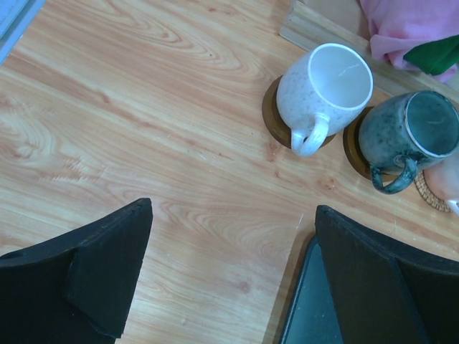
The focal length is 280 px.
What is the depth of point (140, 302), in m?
0.294
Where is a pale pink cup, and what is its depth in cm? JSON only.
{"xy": [442, 175], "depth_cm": 36.9}
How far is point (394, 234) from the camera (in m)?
0.380
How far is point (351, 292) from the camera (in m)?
0.103
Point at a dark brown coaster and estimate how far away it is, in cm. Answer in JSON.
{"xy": [359, 163], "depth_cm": 37.6}
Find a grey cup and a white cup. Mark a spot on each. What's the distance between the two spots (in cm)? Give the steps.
Grey cup: pixel (409, 132), depth ≈ 29.6 cm
White cup: pixel (314, 107), depth ≈ 28.7 cm
Difference in the image plane ≈ 10.7 cm
Depth difference = 29.6 - 28.7 = 0.9 cm
Distance = sqrt(difference in the image plane^2 + depth difference^2) = sqrt(10.7^2 + 0.9^2) = 10.7 cm
